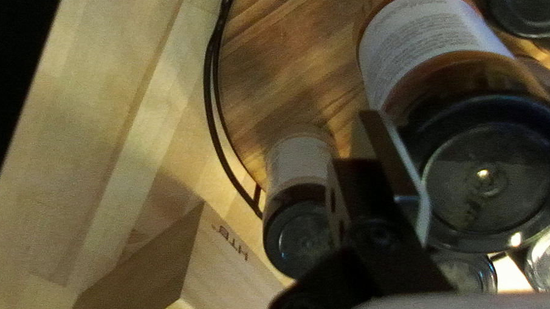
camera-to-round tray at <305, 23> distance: 37.8 cm
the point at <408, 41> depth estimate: 19.2 cm
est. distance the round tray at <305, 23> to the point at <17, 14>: 49.5 cm
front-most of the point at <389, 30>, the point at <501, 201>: The point at <501, 201>
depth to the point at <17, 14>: 73.7 cm
